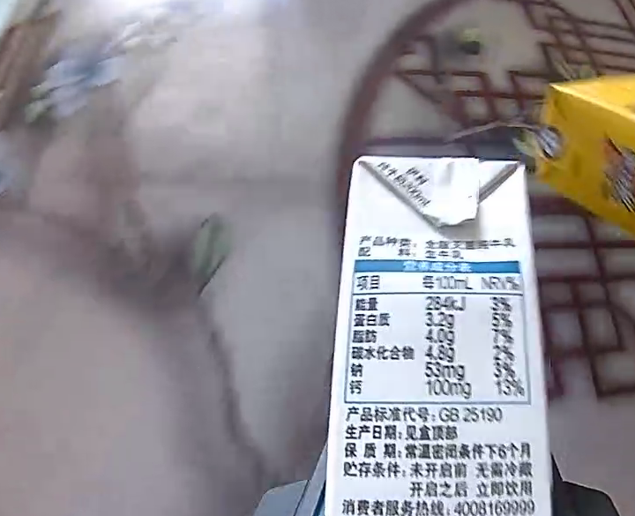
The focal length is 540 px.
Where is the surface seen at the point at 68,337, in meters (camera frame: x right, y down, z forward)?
(-0.105, 0.030, 0.208)

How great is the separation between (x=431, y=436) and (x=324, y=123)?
0.195 metres

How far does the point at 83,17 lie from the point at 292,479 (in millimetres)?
305

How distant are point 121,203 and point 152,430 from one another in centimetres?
10.3

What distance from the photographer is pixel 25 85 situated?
0.281 meters

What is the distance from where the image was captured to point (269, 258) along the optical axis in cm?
22.1

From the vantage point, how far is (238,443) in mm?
187

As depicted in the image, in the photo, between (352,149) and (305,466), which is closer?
(305,466)

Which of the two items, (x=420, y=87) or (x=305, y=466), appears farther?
(x=420, y=87)

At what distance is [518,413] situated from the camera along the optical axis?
82mm

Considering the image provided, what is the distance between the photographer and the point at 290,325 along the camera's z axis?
207mm

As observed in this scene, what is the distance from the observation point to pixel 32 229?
233mm

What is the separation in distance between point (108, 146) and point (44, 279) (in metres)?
0.072

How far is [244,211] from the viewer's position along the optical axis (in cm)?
23.2

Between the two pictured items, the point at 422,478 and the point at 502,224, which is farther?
the point at 502,224

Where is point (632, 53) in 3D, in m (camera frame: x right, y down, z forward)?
(0.192, -0.138, 0.286)

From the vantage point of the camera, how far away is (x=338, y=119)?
255mm

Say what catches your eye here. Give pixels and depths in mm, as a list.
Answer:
- white milk carton [437, 387]: 87 mm
